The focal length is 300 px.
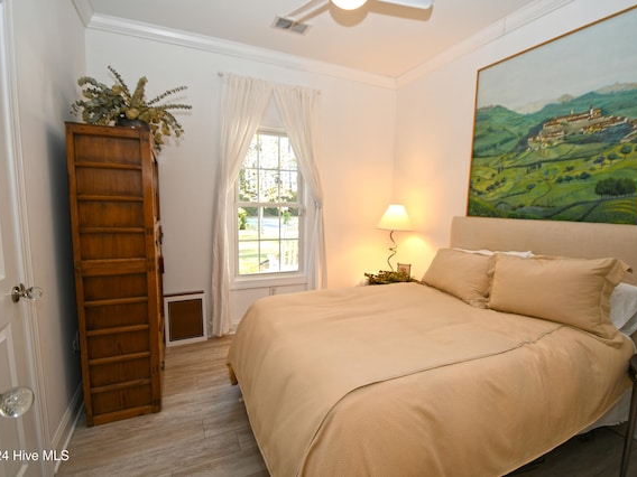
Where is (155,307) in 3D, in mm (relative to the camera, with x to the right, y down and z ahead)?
(-1059, 449, 2012)

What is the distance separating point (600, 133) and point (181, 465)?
3279 mm

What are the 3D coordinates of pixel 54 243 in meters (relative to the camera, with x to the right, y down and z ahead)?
(-1.58, 0.03, 1.87)

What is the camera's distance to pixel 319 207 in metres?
3.55

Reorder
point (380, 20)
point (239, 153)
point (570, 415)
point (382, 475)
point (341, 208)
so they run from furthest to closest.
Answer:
point (341, 208), point (239, 153), point (380, 20), point (570, 415), point (382, 475)

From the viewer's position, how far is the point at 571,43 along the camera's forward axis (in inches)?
83.8

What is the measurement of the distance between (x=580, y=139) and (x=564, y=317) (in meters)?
1.29

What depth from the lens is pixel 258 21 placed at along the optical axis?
8.82 ft

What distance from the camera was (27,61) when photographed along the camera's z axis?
5.14ft

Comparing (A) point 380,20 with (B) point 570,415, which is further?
(A) point 380,20

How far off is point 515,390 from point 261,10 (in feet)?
10.2

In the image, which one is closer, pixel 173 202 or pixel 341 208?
pixel 173 202

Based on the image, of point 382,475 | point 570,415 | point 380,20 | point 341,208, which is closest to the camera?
point 382,475

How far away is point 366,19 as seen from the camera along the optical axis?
259 cm

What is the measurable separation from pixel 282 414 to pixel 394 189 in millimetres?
3225

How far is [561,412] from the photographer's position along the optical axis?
1.35m

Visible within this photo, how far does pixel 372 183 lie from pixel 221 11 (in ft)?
7.63

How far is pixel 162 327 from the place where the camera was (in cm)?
272

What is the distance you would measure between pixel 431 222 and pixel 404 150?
1.01 metres

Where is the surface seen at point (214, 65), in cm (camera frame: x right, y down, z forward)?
(-103, -173, 305)

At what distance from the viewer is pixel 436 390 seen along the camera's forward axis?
116cm

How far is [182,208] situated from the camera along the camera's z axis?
307 centimetres

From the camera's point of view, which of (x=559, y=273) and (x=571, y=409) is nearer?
(x=571, y=409)
